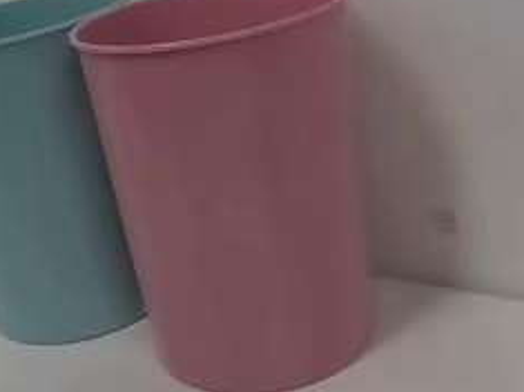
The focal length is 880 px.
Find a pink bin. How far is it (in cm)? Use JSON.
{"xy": [233, 154], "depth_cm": 47.3}
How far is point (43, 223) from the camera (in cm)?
58.7
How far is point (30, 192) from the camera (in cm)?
57.6
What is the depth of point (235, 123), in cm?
46.5
